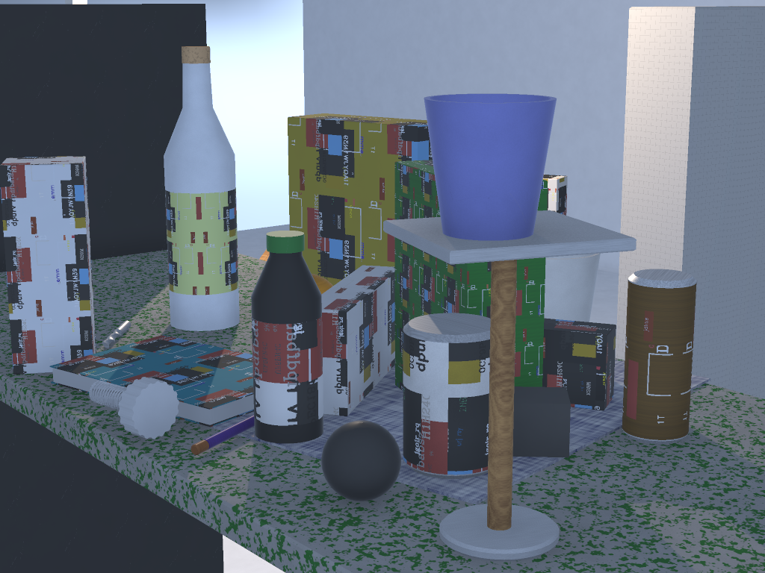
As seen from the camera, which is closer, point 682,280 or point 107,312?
point 682,280

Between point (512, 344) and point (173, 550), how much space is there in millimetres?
1235

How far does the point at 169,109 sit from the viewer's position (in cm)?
178.1

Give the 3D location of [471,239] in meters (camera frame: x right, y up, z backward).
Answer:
(0.053, 0.028, -0.752)

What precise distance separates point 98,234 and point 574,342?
0.873 m

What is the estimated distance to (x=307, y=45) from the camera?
21.988 feet

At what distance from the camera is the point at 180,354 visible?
1205 millimetres

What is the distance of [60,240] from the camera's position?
1.184 meters

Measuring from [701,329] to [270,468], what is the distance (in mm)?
1905

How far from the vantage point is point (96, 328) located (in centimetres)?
137.5

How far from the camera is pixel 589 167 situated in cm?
541.6

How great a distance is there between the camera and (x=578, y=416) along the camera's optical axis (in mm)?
1070

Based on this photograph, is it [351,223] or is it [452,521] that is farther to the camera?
[351,223]

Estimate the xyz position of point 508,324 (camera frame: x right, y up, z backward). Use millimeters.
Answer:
(79, -24, -796)

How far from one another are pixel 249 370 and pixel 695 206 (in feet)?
5.492

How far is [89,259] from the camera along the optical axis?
122.0 cm

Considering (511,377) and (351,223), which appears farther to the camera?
(351,223)

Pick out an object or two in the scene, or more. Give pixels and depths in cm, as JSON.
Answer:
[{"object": "bottle", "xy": [287, 345], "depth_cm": 98.9}, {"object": "cup", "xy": [488, 162], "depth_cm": 73.3}]
